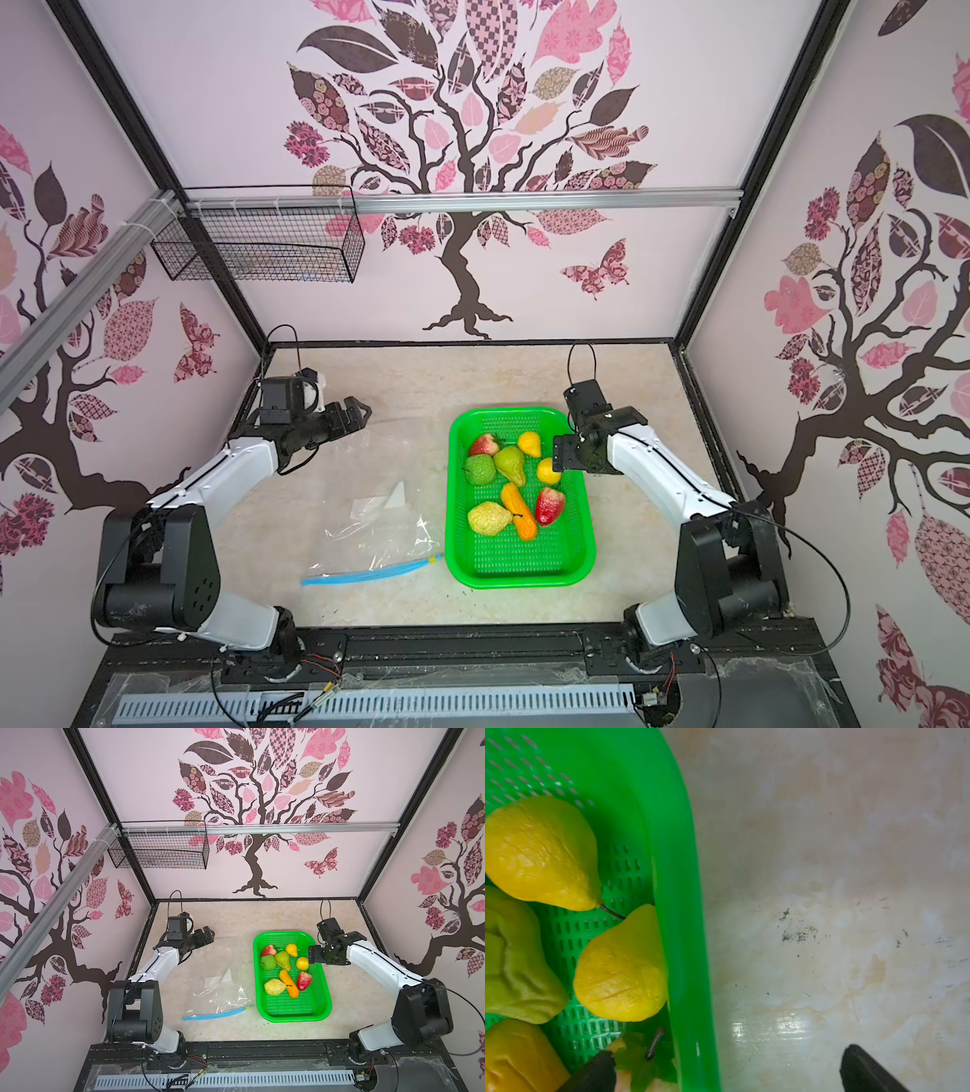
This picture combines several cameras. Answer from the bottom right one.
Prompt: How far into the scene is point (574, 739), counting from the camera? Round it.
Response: 11 centimetres

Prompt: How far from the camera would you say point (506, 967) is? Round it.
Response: 14 centimetres

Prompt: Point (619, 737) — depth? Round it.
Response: 9 centimetres

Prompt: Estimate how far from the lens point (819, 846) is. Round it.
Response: 18 centimetres

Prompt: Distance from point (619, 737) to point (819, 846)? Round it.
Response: 14 centimetres

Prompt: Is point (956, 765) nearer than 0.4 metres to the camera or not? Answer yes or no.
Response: yes

